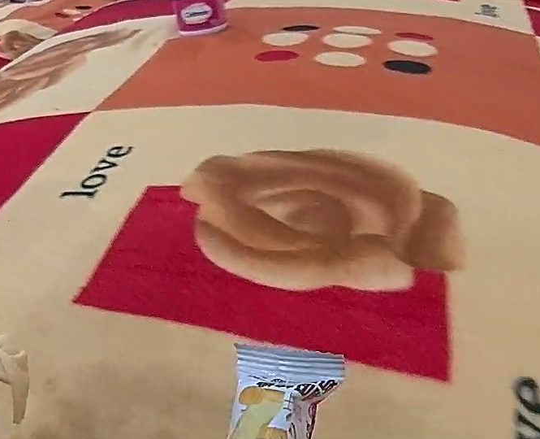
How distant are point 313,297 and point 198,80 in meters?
0.25

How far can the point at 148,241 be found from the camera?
0.779 feet

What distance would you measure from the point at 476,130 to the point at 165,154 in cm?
19.0

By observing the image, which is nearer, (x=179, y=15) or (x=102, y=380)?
(x=102, y=380)

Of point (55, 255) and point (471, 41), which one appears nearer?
point (55, 255)

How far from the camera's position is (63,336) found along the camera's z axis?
0.647 feet

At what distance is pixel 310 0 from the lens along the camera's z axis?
1.823 feet

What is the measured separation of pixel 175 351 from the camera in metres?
0.18

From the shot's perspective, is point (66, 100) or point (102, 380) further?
point (66, 100)

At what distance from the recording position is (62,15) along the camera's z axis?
37.96 inches

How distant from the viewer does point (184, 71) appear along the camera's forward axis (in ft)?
1.33

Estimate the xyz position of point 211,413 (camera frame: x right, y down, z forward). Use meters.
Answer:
(-0.020, 0.066, 0.162)

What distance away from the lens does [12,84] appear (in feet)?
1.59

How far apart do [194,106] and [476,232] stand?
21.0cm

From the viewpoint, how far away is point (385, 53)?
1.313 ft

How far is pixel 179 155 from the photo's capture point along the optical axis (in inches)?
11.71

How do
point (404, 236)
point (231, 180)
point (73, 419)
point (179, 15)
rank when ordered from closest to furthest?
1. point (73, 419)
2. point (404, 236)
3. point (231, 180)
4. point (179, 15)

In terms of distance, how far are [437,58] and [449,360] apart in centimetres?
29.9

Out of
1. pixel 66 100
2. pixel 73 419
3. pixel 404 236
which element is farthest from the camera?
pixel 66 100

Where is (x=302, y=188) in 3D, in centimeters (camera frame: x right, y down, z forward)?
(1.6, -1.6, 25.8)

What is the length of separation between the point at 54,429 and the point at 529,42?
1.681 ft

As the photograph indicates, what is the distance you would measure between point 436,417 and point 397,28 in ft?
1.31

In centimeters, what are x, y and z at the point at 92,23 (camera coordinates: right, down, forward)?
(-23.0, -28.3, 62.7)
